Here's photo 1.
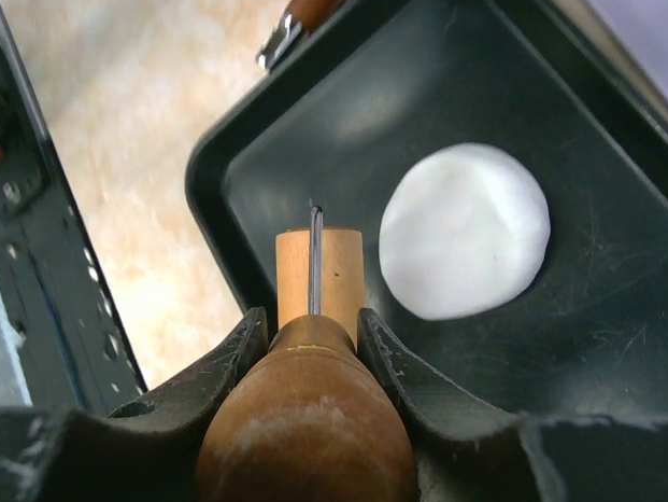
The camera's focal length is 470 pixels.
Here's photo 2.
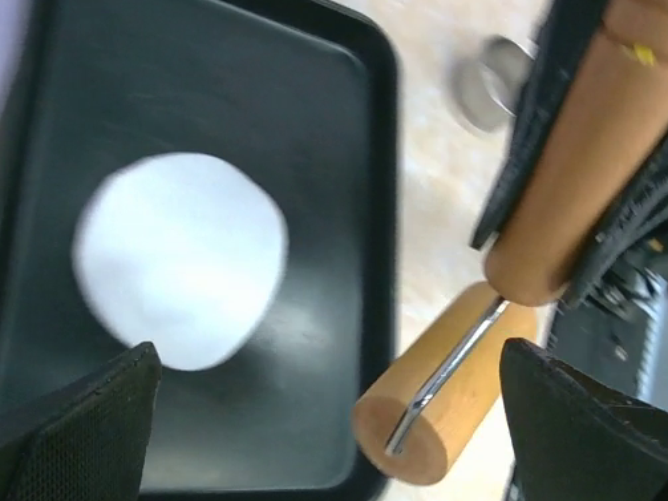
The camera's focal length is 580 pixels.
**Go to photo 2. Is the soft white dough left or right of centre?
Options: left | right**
left

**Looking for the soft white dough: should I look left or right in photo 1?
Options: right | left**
right

